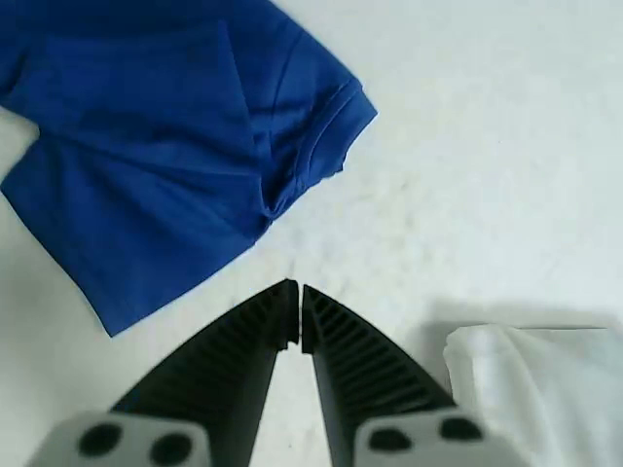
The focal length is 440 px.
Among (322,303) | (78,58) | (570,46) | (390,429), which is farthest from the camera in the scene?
(570,46)

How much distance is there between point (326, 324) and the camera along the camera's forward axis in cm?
11.3

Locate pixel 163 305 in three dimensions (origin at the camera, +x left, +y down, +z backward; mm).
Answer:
(96, 43, -265)

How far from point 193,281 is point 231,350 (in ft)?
0.572

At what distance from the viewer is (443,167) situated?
0.908ft

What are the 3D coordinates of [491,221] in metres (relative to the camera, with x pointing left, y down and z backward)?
(-0.109, -0.008, -0.283)

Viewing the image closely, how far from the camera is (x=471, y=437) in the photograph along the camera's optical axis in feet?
0.241

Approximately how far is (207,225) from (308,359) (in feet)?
0.343

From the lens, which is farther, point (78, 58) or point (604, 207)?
point (604, 207)

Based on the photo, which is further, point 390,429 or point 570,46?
point 570,46

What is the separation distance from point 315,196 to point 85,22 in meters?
0.161

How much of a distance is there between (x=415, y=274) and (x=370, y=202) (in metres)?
0.055

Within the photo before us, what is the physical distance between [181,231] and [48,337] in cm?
10.0

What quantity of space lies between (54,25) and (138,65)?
1.94 inches

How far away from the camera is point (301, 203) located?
26.9 cm

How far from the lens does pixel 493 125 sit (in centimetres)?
27.8

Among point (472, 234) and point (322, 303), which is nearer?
point (322, 303)

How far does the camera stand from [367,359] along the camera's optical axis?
9.8 centimetres

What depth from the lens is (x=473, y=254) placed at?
0.284 meters

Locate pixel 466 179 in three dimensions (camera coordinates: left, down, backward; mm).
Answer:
(-92, -35, -279)

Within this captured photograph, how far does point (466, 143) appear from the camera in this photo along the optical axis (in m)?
0.277

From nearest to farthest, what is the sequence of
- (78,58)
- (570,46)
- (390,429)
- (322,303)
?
(390,429), (322,303), (78,58), (570,46)

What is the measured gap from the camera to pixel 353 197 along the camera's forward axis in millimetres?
272
